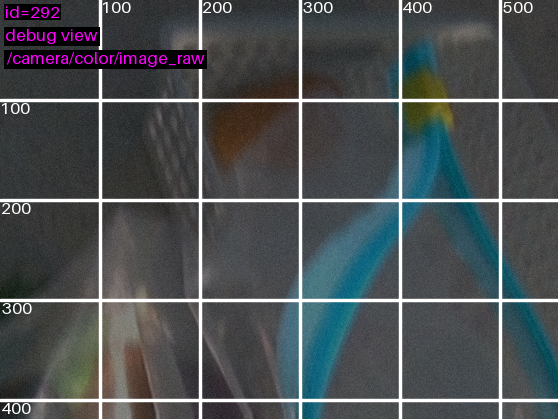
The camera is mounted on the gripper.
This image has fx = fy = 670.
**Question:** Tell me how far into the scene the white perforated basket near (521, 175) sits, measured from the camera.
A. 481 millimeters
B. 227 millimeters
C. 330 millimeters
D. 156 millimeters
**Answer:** A. 481 millimeters

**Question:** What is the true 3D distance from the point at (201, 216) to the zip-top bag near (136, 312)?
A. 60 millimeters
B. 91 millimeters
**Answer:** A. 60 millimeters

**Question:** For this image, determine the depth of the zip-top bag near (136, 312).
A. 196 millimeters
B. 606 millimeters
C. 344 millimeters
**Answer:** C. 344 millimeters

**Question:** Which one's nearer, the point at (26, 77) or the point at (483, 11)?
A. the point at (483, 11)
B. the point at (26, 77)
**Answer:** B. the point at (26, 77)

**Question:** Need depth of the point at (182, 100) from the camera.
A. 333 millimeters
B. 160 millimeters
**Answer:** A. 333 millimeters

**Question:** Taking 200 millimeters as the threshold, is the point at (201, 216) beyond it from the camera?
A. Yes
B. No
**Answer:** A. Yes

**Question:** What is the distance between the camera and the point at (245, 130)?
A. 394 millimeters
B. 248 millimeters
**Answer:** A. 394 millimeters

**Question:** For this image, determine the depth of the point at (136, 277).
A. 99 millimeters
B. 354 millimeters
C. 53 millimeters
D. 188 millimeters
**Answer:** B. 354 millimeters

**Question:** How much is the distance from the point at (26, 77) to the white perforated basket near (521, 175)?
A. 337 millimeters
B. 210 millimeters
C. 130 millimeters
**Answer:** A. 337 millimeters

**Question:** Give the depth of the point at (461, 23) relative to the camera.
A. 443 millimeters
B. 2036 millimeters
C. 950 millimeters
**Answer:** A. 443 millimeters

